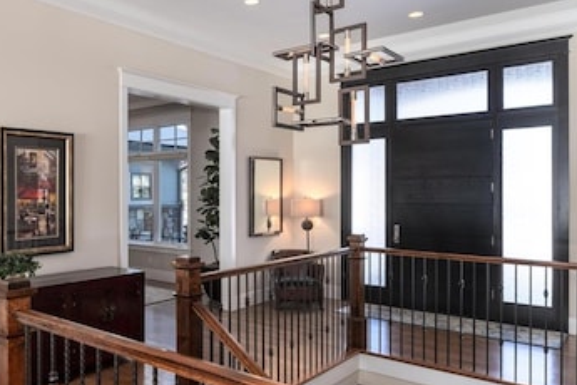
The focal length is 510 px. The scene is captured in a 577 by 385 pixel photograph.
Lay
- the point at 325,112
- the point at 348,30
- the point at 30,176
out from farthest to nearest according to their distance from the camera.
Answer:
the point at 325,112 → the point at 30,176 → the point at 348,30

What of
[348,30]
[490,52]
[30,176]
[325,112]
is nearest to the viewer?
[348,30]

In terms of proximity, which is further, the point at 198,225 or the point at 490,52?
the point at 198,225

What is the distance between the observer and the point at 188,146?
8083 mm

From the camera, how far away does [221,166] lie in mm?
6619

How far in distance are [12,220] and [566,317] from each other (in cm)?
558

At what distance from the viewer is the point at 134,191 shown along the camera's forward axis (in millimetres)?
9107

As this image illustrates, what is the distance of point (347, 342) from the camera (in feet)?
17.2

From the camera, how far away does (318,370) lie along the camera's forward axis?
15.2 feet

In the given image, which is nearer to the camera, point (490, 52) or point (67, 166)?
point (67, 166)

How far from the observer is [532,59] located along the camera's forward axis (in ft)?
20.3

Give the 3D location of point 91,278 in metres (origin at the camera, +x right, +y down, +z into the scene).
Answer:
(-1.62, 0.71, 3.99)

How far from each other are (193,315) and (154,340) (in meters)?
2.26

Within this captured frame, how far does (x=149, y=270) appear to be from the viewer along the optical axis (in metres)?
8.75

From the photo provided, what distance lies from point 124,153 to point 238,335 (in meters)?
2.21

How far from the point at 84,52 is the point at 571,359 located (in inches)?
207

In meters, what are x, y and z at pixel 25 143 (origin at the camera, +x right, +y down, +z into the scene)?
(-2.20, -0.42, 4.01)

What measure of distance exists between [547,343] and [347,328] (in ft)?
6.39

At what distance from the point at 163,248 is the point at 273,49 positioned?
12.7 ft

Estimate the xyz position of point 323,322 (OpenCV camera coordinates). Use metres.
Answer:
(0.32, 1.30, 5.33)

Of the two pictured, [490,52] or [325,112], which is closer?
[490,52]

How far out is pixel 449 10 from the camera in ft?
19.2

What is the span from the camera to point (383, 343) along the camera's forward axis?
17.9ft
